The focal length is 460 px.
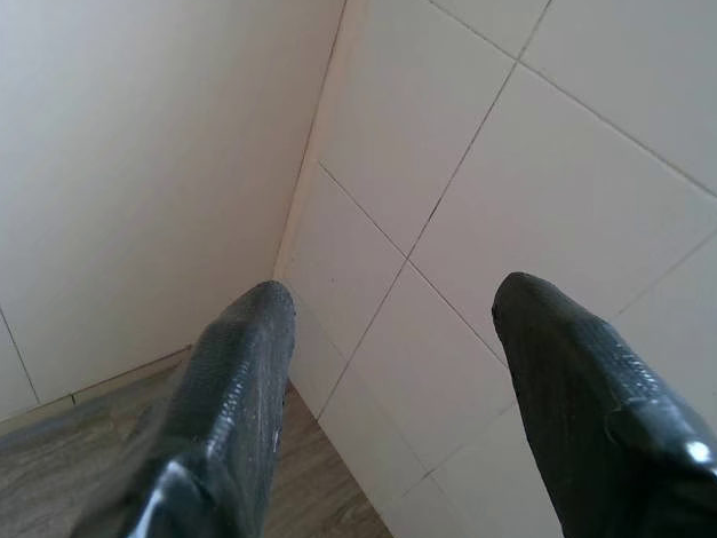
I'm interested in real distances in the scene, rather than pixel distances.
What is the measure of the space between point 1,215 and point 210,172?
0.21m

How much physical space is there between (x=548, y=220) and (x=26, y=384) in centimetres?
70.9

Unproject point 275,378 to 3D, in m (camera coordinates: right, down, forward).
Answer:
(-0.014, 0.019, 0.079)

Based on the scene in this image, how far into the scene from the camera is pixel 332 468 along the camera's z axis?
32.38 inches

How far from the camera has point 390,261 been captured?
0.57 metres

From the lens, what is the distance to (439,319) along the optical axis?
53.3cm

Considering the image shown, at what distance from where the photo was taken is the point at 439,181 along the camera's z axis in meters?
0.47

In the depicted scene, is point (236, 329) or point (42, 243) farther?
point (42, 243)

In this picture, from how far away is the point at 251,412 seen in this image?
0.213 feet

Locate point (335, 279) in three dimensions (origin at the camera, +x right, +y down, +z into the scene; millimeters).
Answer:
(-33, 15, 677)

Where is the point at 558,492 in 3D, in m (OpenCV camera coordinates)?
(0.031, 0.035, 0.072)

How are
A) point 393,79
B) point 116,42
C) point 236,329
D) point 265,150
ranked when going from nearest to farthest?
point 236,329
point 116,42
point 393,79
point 265,150

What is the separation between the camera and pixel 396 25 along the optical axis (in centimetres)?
45.6

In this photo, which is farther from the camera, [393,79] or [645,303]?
[393,79]

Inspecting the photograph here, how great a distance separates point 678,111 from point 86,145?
48.9cm

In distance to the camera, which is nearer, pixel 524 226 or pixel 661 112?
pixel 661 112

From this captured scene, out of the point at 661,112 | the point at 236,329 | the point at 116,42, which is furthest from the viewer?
the point at 116,42

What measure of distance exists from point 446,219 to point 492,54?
0.16 m

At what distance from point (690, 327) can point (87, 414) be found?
0.84m

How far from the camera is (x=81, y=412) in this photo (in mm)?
768

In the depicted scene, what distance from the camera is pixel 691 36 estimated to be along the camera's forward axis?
0.29 m

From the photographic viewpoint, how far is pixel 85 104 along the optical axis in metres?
0.41

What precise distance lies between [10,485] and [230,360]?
2.764 ft
